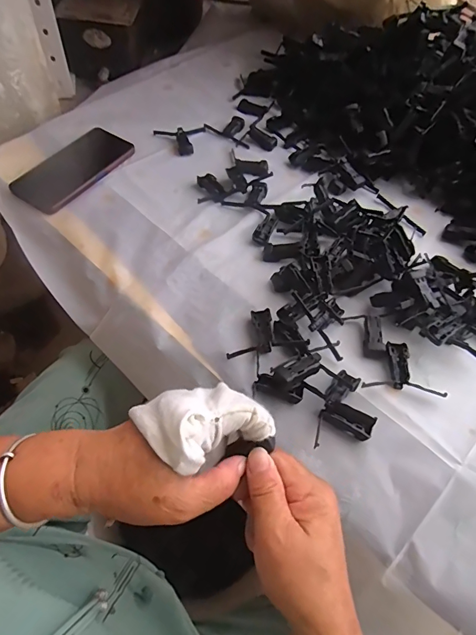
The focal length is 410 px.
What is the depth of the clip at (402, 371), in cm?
41.7
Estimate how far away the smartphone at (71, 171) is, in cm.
55.7
